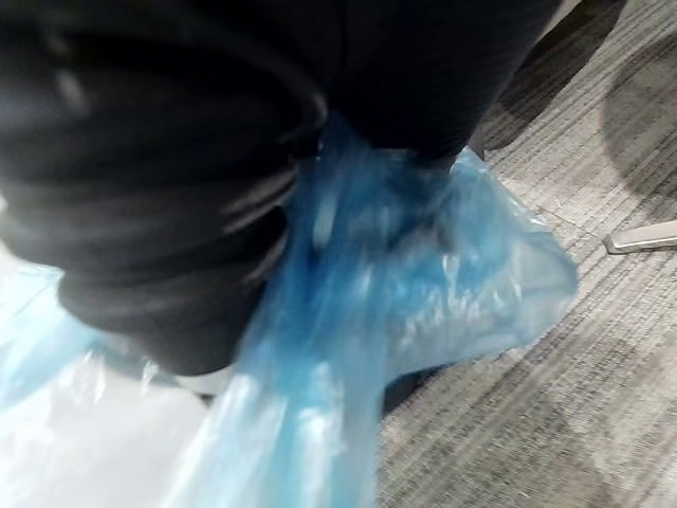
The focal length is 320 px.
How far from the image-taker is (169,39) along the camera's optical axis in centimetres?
8.5

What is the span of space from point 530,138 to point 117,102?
0.488 meters

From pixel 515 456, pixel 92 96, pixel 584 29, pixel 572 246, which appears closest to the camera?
pixel 92 96

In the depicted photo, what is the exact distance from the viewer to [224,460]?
4.88 inches

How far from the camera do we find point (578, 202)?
1.191ft

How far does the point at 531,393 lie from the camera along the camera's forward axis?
28.1cm

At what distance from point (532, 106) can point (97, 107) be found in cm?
54.1

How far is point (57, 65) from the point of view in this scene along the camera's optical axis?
0.257ft

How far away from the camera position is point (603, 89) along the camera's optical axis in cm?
43.8

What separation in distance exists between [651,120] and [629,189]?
0.130 metres

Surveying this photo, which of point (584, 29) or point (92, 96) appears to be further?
point (584, 29)

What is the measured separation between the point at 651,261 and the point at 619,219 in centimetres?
5.4

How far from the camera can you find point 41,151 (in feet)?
0.297

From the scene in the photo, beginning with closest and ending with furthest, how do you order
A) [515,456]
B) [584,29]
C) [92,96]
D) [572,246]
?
[92,96] < [515,456] < [572,246] < [584,29]

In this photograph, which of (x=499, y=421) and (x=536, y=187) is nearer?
(x=499, y=421)

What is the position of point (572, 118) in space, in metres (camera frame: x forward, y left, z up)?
(0.425, -0.328, 0.201)

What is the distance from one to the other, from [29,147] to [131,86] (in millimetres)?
35

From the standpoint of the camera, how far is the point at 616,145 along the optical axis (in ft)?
1.270

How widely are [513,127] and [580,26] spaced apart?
26.6cm

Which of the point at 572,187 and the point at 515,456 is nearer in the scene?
the point at 515,456

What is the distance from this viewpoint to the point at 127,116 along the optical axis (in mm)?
89

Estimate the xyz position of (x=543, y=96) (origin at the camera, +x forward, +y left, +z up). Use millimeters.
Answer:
(455, -308, 245)

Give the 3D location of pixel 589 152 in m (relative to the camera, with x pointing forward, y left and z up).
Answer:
(0.392, -0.324, 0.142)
